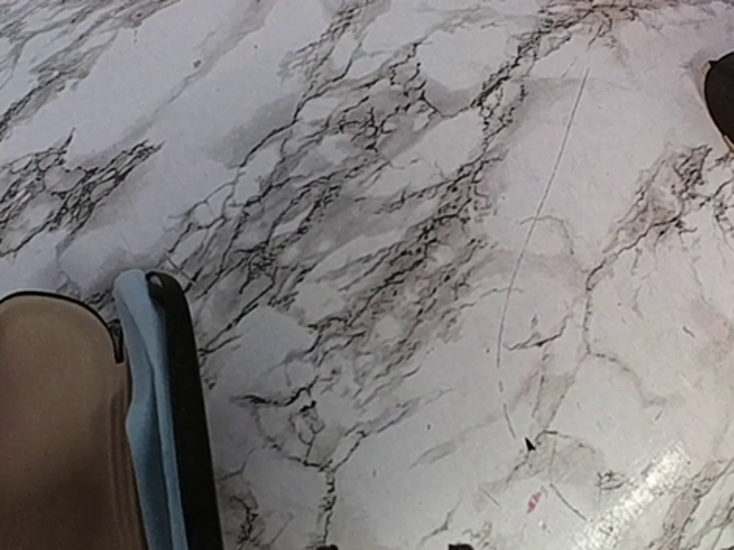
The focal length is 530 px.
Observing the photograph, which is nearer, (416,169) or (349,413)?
(349,413)

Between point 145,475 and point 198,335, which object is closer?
point 145,475

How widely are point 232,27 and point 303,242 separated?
14.7 cm

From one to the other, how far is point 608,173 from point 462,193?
8.2 cm

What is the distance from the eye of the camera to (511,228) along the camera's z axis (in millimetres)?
236

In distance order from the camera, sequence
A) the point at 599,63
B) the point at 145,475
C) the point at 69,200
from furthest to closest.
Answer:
the point at 599,63
the point at 69,200
the point at 145,475

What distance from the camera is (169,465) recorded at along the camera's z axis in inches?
5.98

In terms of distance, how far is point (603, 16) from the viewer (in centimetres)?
29.5

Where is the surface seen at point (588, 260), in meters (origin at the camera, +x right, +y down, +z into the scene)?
(0.103, -0.007, 0.231)

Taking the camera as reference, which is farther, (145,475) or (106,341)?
(106,341)

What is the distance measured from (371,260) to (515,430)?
0.310 ft

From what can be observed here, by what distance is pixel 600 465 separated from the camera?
0.199 meters

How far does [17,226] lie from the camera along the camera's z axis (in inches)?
9.06

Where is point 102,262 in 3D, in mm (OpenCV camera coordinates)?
(-123, -7, 225)

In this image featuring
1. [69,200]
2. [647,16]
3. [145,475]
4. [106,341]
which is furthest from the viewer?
[647,16]

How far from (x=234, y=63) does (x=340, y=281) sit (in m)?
0.140

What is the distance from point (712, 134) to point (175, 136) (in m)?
0.307

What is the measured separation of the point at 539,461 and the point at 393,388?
6.8cm

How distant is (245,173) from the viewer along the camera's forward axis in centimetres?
24.2

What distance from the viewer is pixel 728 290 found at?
22.9cm

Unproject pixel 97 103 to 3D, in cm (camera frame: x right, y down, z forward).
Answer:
(-15.0, -9.6, 25.7)

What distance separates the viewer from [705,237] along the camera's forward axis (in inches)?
9.42

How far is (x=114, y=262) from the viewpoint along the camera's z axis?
0.225m
